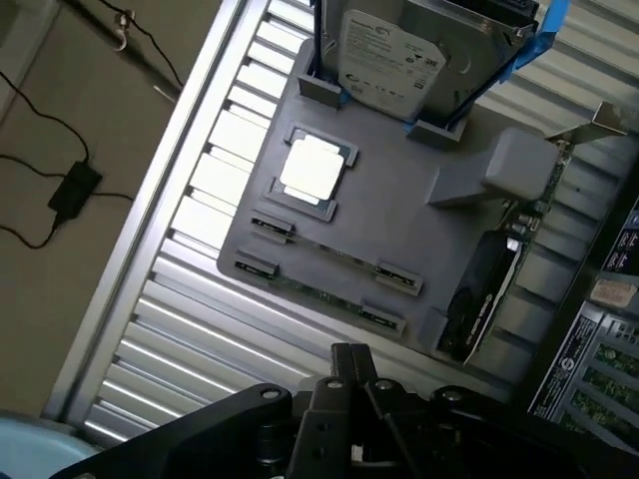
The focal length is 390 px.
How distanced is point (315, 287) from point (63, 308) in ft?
4.07

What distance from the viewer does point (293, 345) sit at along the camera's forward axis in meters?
0.34

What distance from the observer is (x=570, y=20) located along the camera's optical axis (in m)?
0.32

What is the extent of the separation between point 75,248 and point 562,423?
4.413 feet

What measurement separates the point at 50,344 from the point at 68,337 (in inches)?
2.59

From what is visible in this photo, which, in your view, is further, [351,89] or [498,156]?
[351,89]

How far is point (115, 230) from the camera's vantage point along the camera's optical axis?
1.23m

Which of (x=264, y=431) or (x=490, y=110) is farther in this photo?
(x=490, y=110)

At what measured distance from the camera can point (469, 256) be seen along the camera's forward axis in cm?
32.3

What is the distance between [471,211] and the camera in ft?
1.06

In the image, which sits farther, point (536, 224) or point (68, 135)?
point (68, 135)

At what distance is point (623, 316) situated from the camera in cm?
28.6

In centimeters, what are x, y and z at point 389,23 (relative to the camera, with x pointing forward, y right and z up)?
(19.6, 3.6, 11.1)

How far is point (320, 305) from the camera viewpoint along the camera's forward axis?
1.081 feet

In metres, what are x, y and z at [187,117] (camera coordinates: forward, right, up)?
(0.330, -0.111, 0.107)

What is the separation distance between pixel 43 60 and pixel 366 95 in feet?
4.48

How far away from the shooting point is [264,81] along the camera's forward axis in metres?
0.33

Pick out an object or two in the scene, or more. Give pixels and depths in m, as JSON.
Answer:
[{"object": "upright hard drive", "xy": [394, 55], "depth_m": 0.223}, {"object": "green expansion card", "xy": [499, 264], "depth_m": 0.249}, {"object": "silver CPU", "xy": [315, 167], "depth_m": 0.308}, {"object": "grey fixture", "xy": [400, 214], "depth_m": 0.322}]
